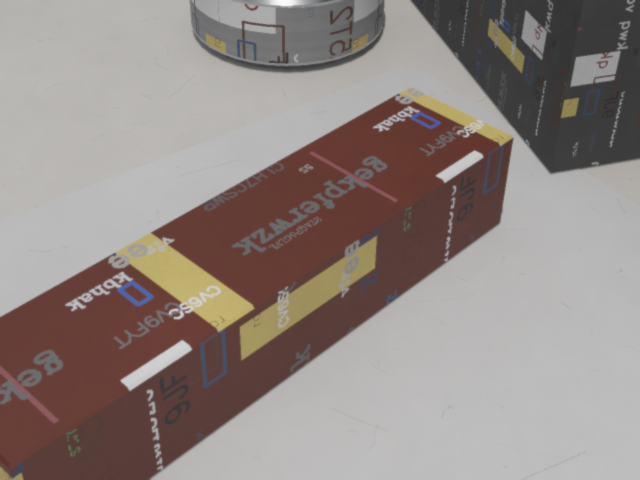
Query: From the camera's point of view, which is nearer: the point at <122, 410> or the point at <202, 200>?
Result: the point at <122, 410>
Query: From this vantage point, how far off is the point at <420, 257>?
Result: 31.9 cm
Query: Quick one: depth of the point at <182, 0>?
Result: 47.7 cm
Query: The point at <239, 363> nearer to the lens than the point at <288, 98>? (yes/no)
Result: yes
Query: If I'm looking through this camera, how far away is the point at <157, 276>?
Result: 27.2 cm
